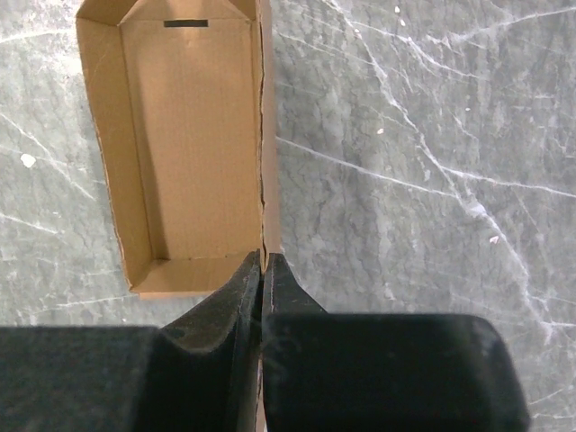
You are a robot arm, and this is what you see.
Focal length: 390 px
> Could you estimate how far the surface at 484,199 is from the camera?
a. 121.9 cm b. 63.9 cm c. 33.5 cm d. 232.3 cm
c
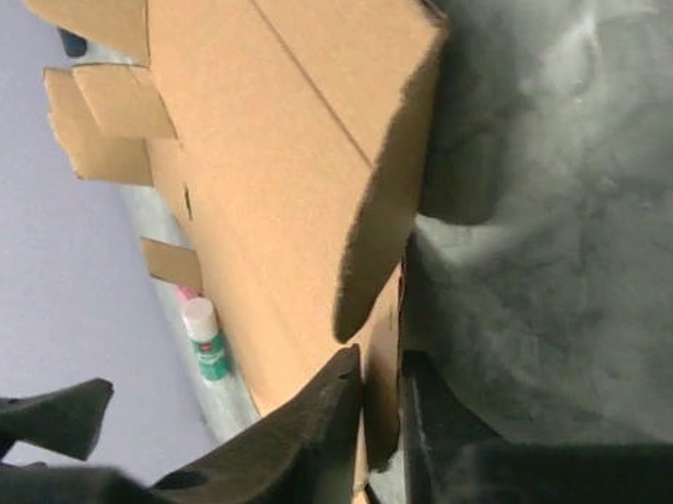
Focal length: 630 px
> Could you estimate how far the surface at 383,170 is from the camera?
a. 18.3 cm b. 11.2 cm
b
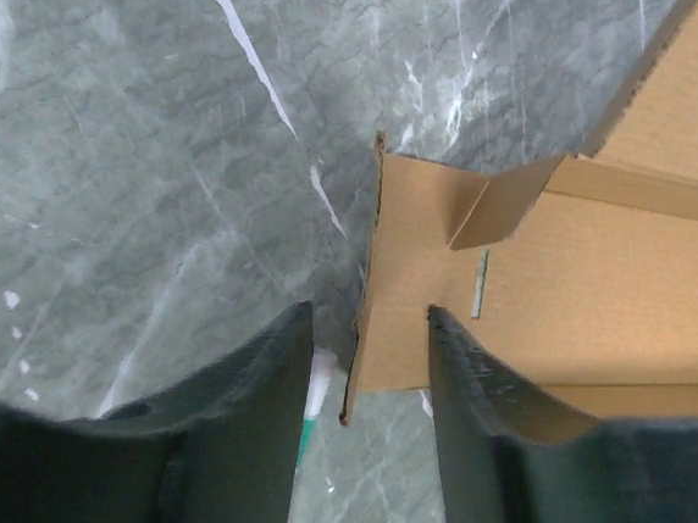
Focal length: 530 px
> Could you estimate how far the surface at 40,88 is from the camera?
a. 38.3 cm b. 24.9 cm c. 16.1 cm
c
